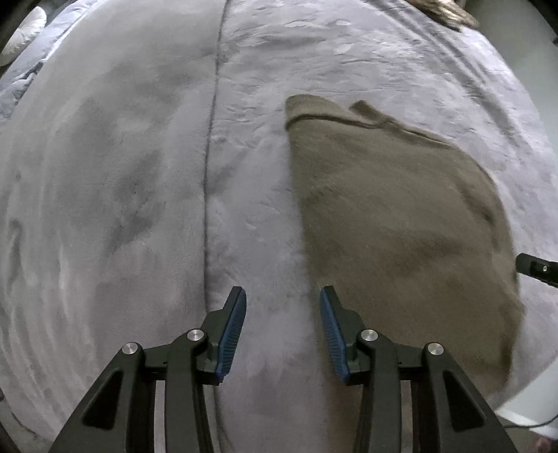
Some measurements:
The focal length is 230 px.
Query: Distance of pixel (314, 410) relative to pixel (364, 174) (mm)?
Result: 174 mm
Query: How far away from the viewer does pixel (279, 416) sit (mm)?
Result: 121 mm
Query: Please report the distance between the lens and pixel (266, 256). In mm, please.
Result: 150 mm
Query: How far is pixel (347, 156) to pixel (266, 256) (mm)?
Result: 89 mm
